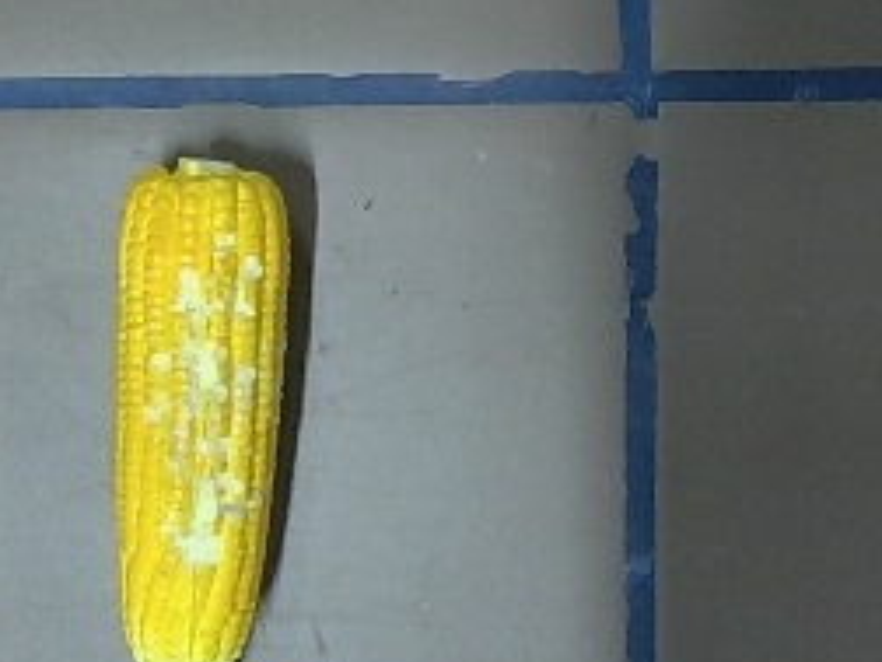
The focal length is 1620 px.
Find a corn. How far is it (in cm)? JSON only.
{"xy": [201, 225], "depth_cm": 48.0}
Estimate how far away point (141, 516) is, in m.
0.490
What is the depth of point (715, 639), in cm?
53.1
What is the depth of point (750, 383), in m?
0.522
